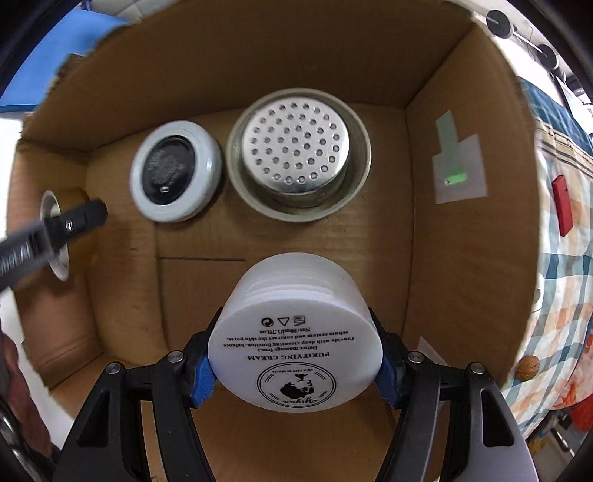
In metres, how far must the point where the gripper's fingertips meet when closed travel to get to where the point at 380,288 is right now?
0.063

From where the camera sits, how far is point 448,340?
0.310 ft

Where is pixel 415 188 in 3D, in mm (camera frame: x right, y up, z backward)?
(84, 43, -137)

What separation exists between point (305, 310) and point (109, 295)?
22.1cm

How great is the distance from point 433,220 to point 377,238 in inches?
1.62

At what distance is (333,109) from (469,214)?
8.0cm

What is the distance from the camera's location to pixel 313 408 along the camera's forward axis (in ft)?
0.285

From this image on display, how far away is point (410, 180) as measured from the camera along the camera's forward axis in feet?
0.455

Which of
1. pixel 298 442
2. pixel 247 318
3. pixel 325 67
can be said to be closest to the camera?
pixel 247 318

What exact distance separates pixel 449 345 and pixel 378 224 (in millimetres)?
89

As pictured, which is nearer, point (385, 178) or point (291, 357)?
point (291, 357)

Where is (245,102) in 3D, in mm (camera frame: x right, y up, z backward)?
(-35, 108, -136)

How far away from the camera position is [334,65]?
9.6 centimetres

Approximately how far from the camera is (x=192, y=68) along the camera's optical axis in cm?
8.9

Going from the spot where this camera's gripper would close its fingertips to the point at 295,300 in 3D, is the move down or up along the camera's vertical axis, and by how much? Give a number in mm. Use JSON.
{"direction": "up", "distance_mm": 22}

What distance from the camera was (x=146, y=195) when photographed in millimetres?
131

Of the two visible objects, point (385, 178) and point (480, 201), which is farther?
point (385, 178)

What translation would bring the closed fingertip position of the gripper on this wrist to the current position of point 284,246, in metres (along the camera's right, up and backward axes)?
(-0.007, 0.040, -0.024)

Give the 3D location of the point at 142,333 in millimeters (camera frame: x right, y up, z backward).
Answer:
(-147, -79, -175)

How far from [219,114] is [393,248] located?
0.529ft

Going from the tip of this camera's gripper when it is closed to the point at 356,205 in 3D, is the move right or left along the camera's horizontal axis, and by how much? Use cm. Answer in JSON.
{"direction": "right", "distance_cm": 4.0}

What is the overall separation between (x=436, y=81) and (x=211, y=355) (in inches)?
7.09

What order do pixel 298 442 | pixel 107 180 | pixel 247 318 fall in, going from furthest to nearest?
pixel 107 180 → pixel 298 442 → pixel 247 318

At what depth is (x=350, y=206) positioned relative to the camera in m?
0.145

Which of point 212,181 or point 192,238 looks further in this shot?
point 192,238

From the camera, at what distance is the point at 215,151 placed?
12.5 cm

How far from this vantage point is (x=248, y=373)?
80 millimetres
